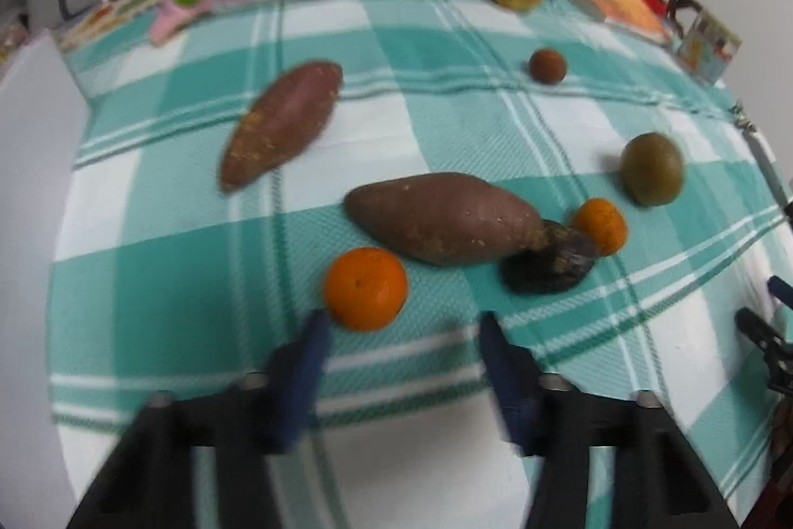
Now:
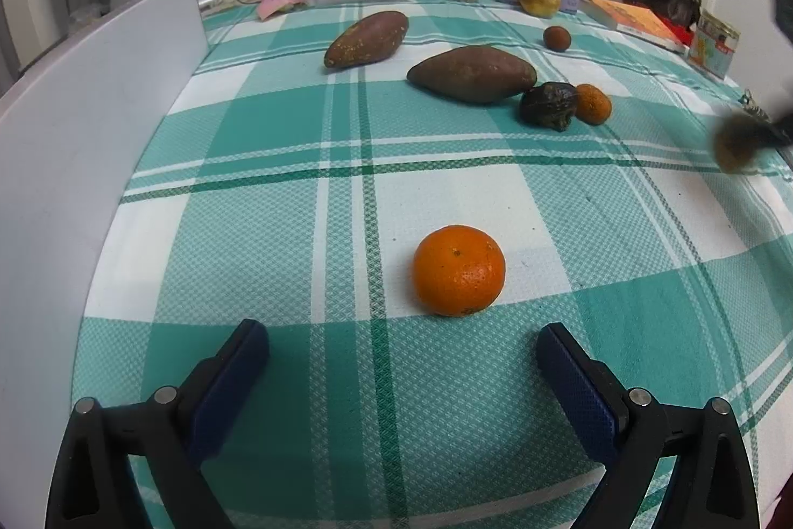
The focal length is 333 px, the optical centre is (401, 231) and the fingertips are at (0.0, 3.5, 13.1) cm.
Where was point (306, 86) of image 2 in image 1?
[202, 227]
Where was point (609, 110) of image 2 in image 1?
[625, 236]
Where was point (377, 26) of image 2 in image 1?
[290, 105]
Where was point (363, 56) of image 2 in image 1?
[275, 159]
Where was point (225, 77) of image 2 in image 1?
[108, 183]
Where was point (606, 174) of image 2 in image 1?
[604, 358]
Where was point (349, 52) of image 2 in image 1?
[252, 163]
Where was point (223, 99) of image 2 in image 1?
[106, 241]
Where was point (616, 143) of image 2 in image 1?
[622, 287]
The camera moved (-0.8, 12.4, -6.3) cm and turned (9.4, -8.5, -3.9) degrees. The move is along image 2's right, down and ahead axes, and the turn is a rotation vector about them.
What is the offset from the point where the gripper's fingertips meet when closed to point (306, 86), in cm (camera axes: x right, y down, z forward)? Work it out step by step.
Same point in image 1: (202, 227)
Lens distortion: too large to triangulate
Depth by eye ≈ 22.3 cm
Right of the camera ≈ -7.0 cm
Down from the camera ≈ -10.8 cm
Offset = (right, down, depth) - fingertips = (-7.0, -10.8, 22.3) - (0.0, 3.5, 13.1) = (-7.0, -14.3, 9.2) cm
Between the fingers? no
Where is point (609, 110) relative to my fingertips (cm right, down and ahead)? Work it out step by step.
Same point in image 1: (625, 236)
Lens distortion: too large to triangulate
Depth by eye ≈ 19.1 cm
Right of the camera ≈ 14.8 cm
Down from the camera ≈ -8.7 cm
Offset = (right, down, depth) - fingertips = (14.8, -8.7, 19.1) - (0.0, 3.5, 13.1) = (14.8, -12.2, 6.0) cm
Between the fingers? no
